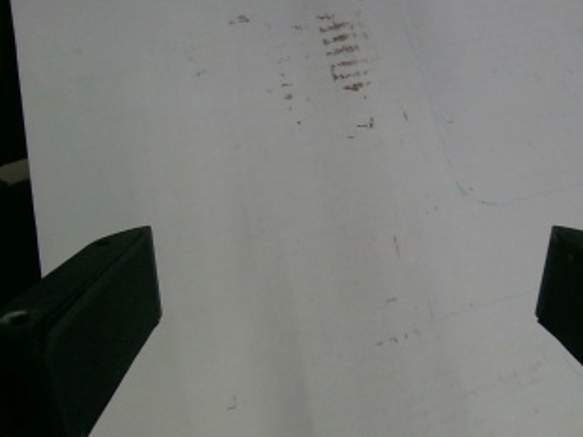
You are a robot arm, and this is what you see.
> What depth does the camera see the white sheet near (318, 226) at? No need to be exact.
Around 295 mm.
> What depth does the camera see the surface at (27, 36) at? No need to be exact.
Around 297 mm.
> What depth does the camera see the surface at (488, 215) at? No need to be exact.
Around 315 mm.
> What depth does the camera see the surface at (101, 68) at? No need to be exact.
Around 300 mm.
> What depth does the camera see the surface at (202, 226) at? No need to be exact.
Around 284 mm.
> What depth does the camera see the surface at (157, 23) at? No need to be exact.
Around 313 mm.
> Report the depth value at the surface at (195, 208). No need to be exact.
Roughly 286 mm from the viewpoint.
